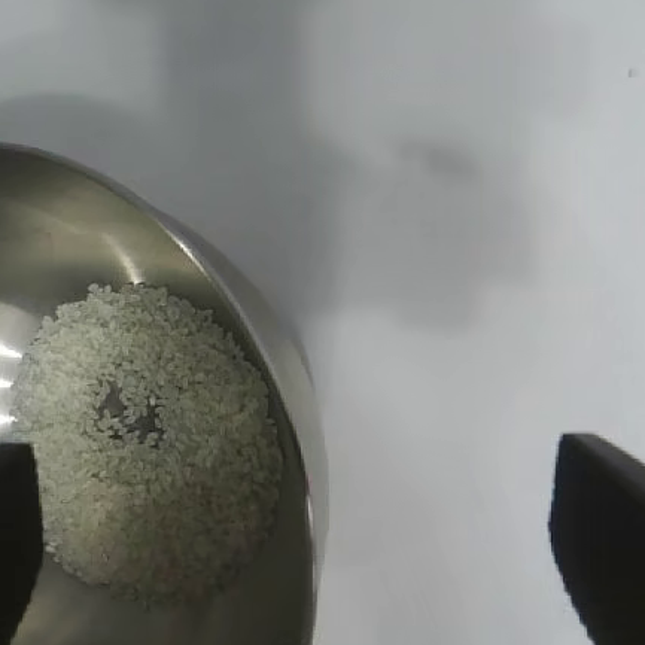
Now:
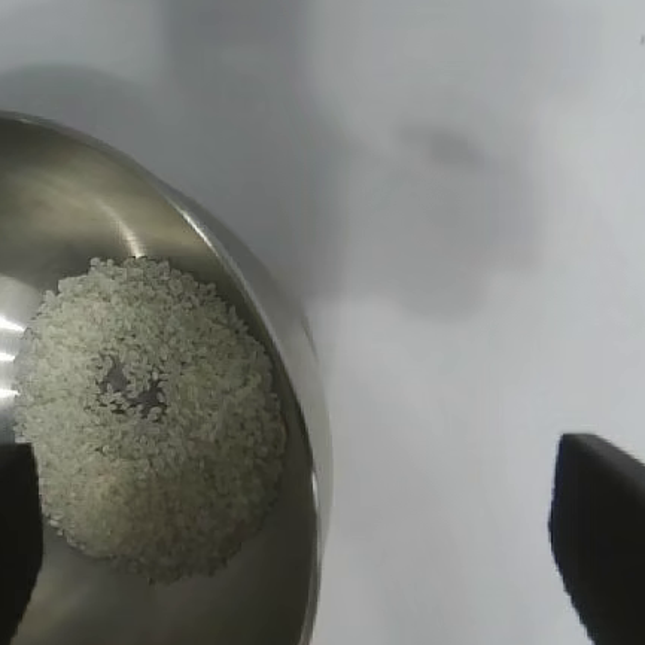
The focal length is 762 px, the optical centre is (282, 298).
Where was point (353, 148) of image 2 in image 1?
[348, 175]
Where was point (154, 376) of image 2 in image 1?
[151, 401]
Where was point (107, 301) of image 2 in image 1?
[105, 327]
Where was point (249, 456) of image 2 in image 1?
[246, 482]
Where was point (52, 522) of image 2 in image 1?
[49, 548]
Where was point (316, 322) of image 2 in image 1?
[312, 347]
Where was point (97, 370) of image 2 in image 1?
[94, 395]
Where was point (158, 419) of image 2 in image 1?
[155, 444]
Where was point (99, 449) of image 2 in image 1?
[95, 474]
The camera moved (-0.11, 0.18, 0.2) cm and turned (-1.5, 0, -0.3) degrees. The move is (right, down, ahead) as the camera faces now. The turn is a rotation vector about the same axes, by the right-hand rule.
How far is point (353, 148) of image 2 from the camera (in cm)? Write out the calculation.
In image 1: (348, 175)
Lens distortion: small
With the camera's turn undone = (348, 175) rotated by (1.5, 0, 0.3) degrees = (349, 155)
Parallax in y = 155 - 148 = 7 px, too small to triangulate
Estimated depth: about 25.6 cm
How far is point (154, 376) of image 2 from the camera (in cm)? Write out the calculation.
In image 1: (151, 401)
Lens distortion: small
With the camera's turn undone = (151, 401) rotated by (1.5, 0, 0.3) degrees = (151, 380)
Parallax in y = 380 - 376 = 4 px, too small to triangulate
Estimated depth: about 26.4 cm
